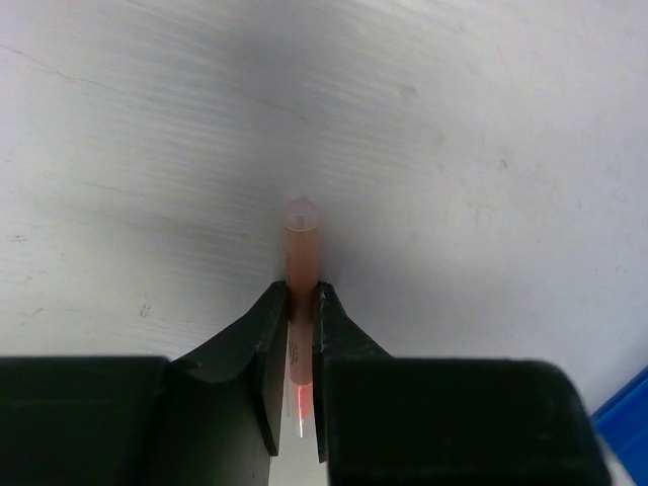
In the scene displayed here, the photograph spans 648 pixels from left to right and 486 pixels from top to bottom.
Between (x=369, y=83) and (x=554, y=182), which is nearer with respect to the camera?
(x=369, y=83)

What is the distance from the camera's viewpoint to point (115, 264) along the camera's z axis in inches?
5.54

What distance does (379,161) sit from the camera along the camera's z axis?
0.13 m

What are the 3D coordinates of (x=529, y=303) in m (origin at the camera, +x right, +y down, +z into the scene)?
(0.089, 0.024, 0.165)

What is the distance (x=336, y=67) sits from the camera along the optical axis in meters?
0.11

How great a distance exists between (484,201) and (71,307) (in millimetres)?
157

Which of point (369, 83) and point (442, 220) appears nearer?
point (369, 83)

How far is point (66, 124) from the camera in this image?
0.372 feet

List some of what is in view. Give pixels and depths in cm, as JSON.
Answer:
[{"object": "thin pale pink stick", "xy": [300, 238], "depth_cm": 13.4}]

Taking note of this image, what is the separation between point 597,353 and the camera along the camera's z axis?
0.19 meters

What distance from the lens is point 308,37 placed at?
10.6 centimetres

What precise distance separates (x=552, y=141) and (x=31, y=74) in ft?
0.51

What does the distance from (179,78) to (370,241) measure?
0.08 metres

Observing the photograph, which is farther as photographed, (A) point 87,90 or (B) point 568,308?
(B) point 568,308

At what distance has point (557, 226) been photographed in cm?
14.5

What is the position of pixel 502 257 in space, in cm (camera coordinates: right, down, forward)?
(7.1, 0.4, 15.1)

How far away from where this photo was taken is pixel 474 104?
0.12 m

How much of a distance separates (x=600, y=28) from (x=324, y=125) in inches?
3.18
